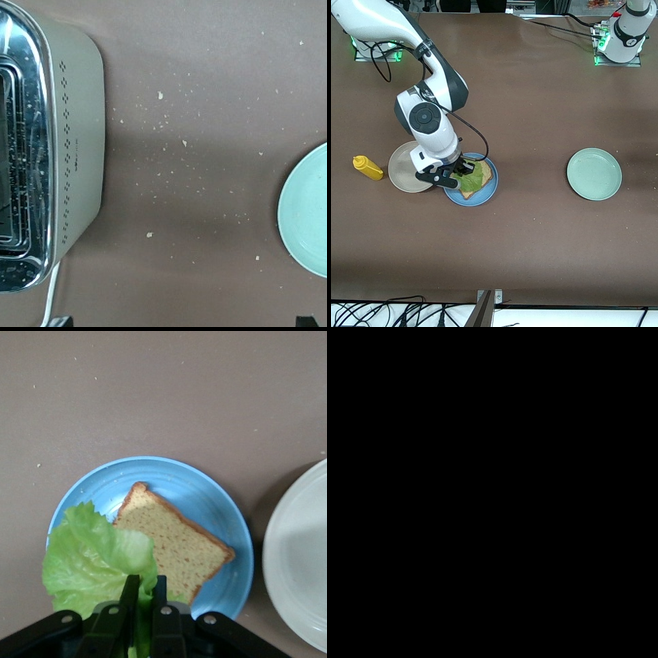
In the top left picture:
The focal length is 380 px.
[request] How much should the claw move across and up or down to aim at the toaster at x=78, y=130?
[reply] Left by 0.115 meters, up by 0.095 meters
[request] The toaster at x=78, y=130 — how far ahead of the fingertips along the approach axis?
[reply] About 0.203 meters
